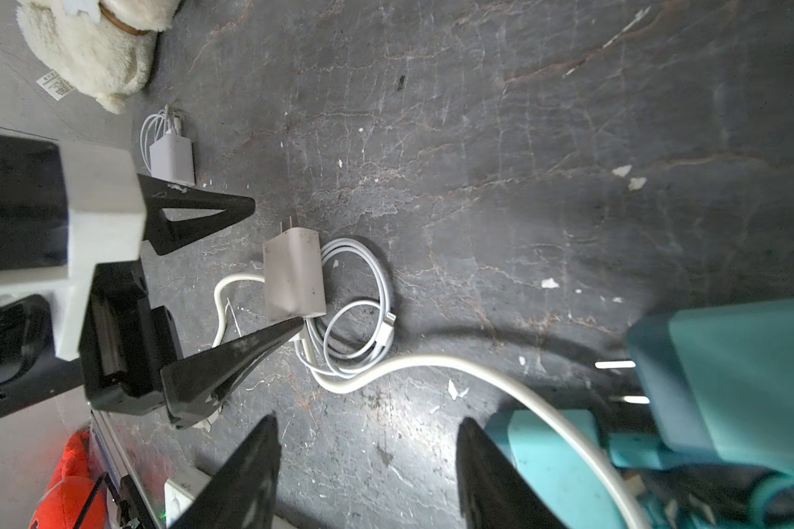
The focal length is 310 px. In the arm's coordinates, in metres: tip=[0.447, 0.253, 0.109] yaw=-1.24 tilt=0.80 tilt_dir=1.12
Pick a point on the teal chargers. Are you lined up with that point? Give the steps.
Teal chargers: pixel (732, 374)
Going straight down, the gripper lands at: (455, 367)
Error right in the picture ≈ 0.091 m
Error up in the picture ≈ 0.016 m (measured in the arm's xy plane; from this camera angle, the point appears below the landing spot)
Picture right, in the arm's axes = (cos(yaw), sin(yaw)) = (cos(-1.24), sin(-1.24)) = (0.325, -0.946)
Picture up, in the arm's axes = (-sin(yaw), cos(yaw)) = (0.946, 0.325)
Move = error right × picture right + error up × picture up = 0.091 × (0.325, -0.946) + 0.016 × (0.946, 0.325) = (0.045, -0.081) m
Goal = tip + move = (0.447, 0.253) + (0.045, -0.081) = (0.492, 0.172) m
Distance to move = √(0.045² + (-0.081)²) = 0.093 m
Lined up (within 0.02 m)? 0.093 ≥ 0.02, so no
